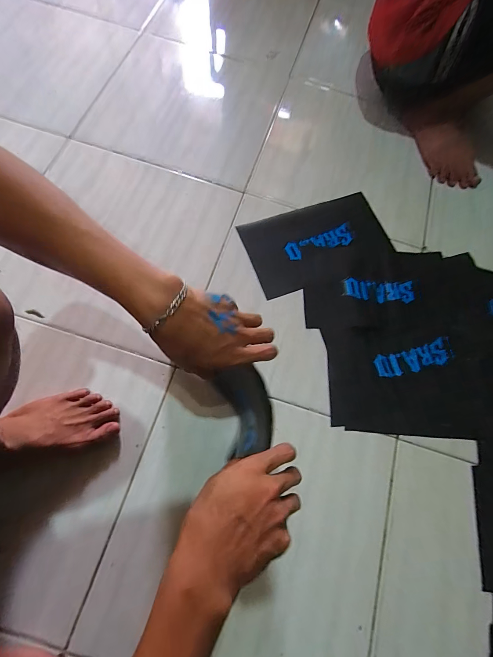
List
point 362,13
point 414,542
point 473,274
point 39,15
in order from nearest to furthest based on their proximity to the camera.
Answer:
point 414,542 < point 473,274 < point 39,15 < point 362,13

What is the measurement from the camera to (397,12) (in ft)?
1.939

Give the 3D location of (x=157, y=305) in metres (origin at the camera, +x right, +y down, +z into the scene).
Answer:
(-0.077, -0.019, 0.266)

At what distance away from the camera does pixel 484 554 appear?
48.2 cm

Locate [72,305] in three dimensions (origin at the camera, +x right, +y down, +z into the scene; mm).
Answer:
(-302, -40, 536)

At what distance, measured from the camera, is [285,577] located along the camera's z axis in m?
0.434

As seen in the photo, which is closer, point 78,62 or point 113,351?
point 113,351

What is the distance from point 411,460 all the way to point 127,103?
1.017 meters

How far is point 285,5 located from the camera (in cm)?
101.4

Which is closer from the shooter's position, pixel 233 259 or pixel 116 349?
pixel 116 349

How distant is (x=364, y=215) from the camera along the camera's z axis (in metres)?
0.646

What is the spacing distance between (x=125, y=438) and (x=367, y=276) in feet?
1.703

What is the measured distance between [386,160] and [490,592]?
82.8cm

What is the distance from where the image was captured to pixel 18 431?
1.402 feet

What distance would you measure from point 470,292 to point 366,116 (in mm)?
459

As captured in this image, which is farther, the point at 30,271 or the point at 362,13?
the point at 362,13

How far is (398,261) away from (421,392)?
25.9 centimetres

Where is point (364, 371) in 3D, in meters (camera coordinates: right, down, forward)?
(0.211, 0.076, 0.551)

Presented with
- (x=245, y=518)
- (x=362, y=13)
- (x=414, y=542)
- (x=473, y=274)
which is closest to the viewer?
(x=245, y=518)

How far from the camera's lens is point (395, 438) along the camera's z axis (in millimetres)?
521

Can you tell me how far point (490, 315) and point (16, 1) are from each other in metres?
1.272

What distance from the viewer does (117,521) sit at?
0.452 m

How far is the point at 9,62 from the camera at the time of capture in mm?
746
